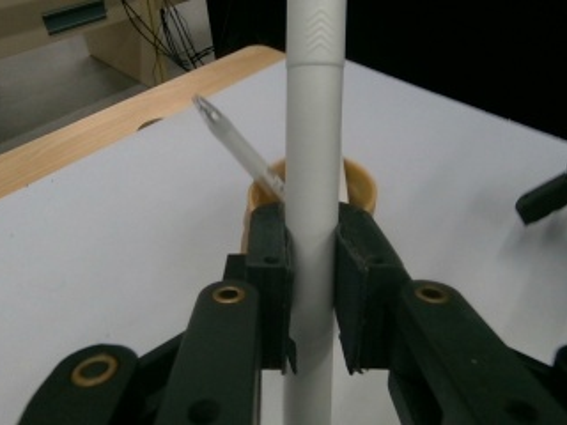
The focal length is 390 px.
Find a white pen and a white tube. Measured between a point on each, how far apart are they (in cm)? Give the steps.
White pen: pixel (222, 128), depth ≈ 19.8 cm
White tube: pixel (316, 23), depth ≈ 8.4 cm
Gap across the image ≈ 3.4 cm
Depth gap = 19.8 - 8.4 = 11.4 cm
Total distance = √(gap across the image² + depth gap²) = √(3.4² + 11.4²) = 11.9 cm
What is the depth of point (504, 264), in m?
0.28
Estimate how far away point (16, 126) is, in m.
1.47
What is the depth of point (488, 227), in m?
0.31
